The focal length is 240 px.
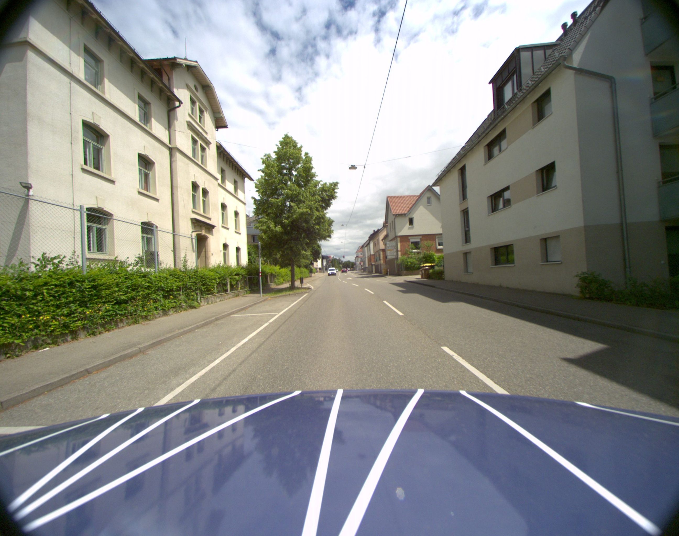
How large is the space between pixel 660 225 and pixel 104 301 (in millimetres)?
17200

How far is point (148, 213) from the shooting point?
526 inches

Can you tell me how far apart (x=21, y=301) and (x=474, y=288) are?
51.5 feet

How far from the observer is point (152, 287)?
802 centimetres

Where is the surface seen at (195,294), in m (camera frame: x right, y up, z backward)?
(-6.26, -1.03, -10.27)

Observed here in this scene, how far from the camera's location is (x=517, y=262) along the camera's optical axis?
36.4ft

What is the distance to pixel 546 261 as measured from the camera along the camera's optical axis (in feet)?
32.0

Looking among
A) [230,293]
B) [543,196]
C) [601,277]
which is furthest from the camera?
[230,293]

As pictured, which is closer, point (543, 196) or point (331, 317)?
point (331, 317)

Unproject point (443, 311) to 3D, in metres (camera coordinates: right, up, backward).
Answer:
(3.48, -1.38, -8.09)

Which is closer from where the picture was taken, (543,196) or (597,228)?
(597,228)

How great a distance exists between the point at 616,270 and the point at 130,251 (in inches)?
800

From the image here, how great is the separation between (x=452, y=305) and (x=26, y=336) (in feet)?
37.2

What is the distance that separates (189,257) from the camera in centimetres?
1612

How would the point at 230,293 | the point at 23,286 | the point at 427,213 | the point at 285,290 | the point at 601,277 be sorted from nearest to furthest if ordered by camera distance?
the point at 23,286 → the point at 601,277 → the point at 230,293 → the point at 285,290 → the point at 427,213

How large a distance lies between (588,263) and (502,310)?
3380mm

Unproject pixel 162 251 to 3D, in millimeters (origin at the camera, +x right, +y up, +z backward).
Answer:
(-10638, 1150, -14206)

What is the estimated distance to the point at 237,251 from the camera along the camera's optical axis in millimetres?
25073

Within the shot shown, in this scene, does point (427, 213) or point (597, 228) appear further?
point (427, 213)

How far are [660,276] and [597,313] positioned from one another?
4309mm

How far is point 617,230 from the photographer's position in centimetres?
800

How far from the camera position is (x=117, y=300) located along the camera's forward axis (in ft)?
21.8

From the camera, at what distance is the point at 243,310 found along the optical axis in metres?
10.3
